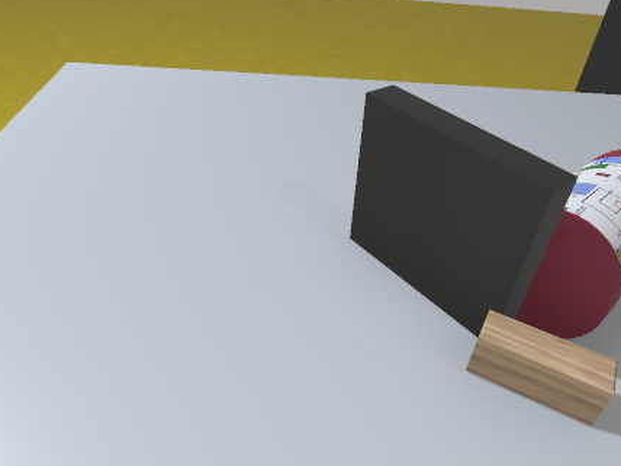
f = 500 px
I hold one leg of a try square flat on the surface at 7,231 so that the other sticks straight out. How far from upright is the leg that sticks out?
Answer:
0 degrees
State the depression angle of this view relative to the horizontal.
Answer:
38 degrees
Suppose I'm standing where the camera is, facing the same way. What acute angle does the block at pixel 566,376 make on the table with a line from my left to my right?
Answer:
31 degrees
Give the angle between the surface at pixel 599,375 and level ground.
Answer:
1 degree
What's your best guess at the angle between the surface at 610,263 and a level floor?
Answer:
46 degrees
